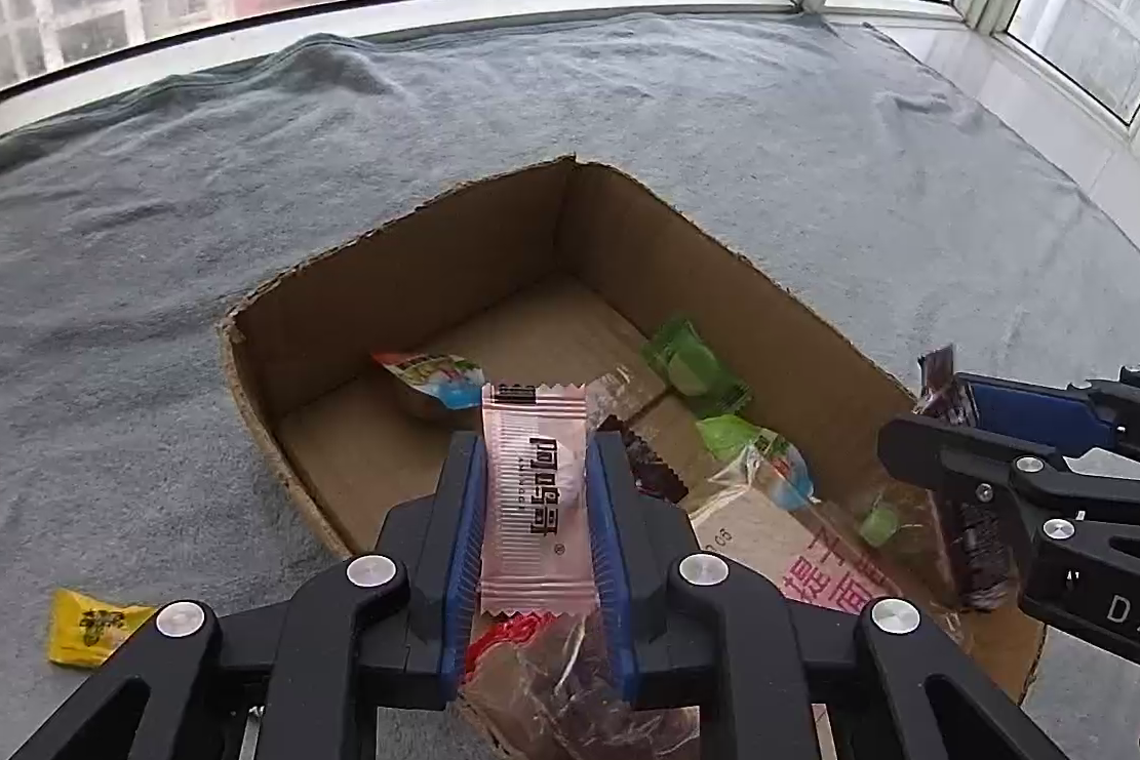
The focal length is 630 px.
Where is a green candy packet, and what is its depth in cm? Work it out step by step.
Pixel: (676, 353)
Edges: (658, 330), (731, 413)
Apparent size = sqrt((731 - 658)^2 + (413 - 330)^2) = 111 px
Physical size: about 4.6 cm
Distance = focal length * physical size / apparent size = 630 * 4.6 / 111 = 26.1 cm
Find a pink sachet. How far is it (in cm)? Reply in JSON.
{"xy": [539, 562], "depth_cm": 11.3}
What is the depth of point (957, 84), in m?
0.67
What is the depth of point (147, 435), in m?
0.21
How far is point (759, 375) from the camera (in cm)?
23.9
